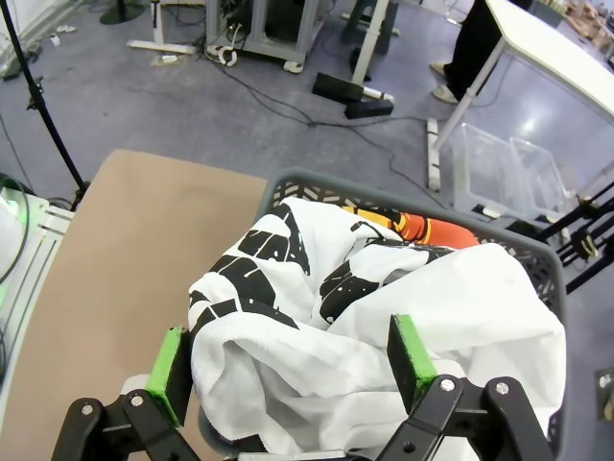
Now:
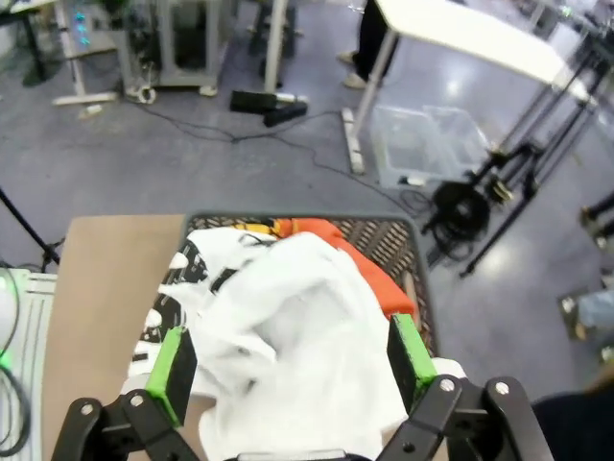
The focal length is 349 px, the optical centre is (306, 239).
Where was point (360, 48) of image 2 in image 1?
[453, 62]
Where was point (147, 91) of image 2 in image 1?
[228, 53]
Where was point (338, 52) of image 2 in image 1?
[431, 60]
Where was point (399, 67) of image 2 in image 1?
[489, 92]
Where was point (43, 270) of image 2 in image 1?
[73, 208]
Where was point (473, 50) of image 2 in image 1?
[583, 88]
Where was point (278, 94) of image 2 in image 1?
[365, 88]
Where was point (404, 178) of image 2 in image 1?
[480, 206]
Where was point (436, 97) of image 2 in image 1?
[517, 130]
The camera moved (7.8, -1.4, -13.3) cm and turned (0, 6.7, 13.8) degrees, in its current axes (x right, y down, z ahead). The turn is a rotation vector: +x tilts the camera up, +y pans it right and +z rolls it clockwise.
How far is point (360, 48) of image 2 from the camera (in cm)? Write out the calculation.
Match in image 1: (453, 62)
Lens distortion: too large to triangulate
Depth by eye ≈ 213.5 cm
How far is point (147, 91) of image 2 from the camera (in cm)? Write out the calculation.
Match in image 1: (228, 53)
Lens distortion: too large to triangulate
Depth by eye ≈ 186.6 cm
